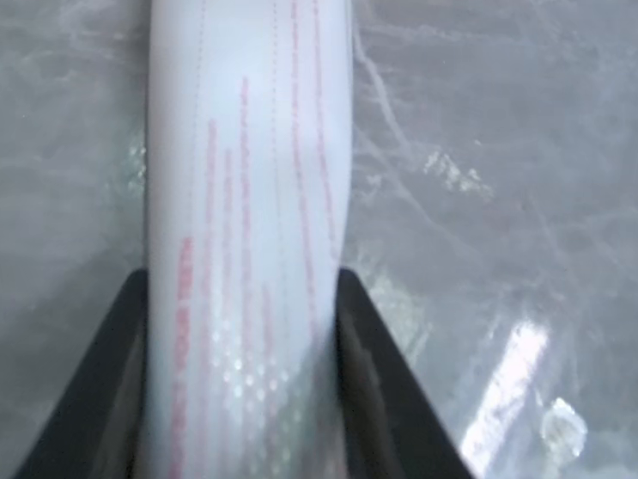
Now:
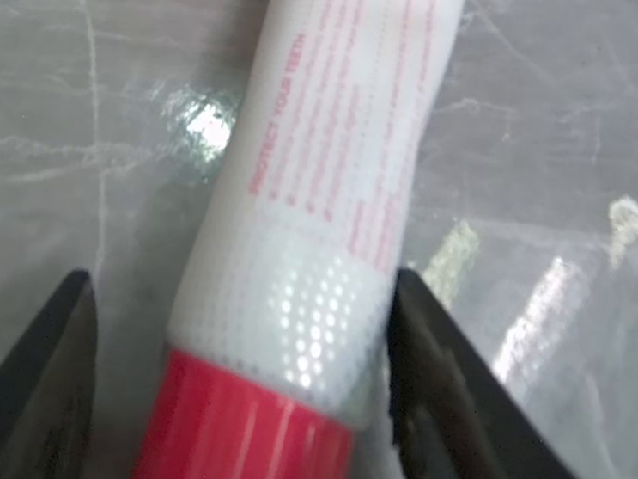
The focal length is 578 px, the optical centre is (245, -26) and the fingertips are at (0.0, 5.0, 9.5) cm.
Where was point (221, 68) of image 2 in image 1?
[76, 278]
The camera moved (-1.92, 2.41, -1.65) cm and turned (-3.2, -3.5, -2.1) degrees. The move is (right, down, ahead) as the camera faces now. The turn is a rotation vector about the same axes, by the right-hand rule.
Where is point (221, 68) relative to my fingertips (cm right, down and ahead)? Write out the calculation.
Same point in image 1: (76, 278)
Lens distortion: small
Without the rotation = (76, 278) rotated by (3.2, 3.5, 2.1) degrees = (108, 228)
Disparity in y = 228 - 68 = 160 px
Pixels from centre = 228 - (-26) = 254 px
Depth = (focal length * move down - pixels from centre * move ahead) / disparity = (578 * 2.41 - 254 * (-1.65)) / 160 = (1392.98 - (-419.1)) / 160 = 1812.08 / 160 = 11.3 cm
Right of the camera = (x - centre x) * depth / focal length = (221 - 245) * 11.3 / 578 = -0.5 cm
Down from the camera = (y - centre y) * depth / focal length = (68 - (-26)) * 11.3 / 578 = 1.8 cm
From the fingertips = (right, down, depth) - fingertips = (-0.5, 1.8, 11.3) - (0.0, 5.0, 9.5) = (-0.5, -3.2, 1.8) cm
Between the fingers? no
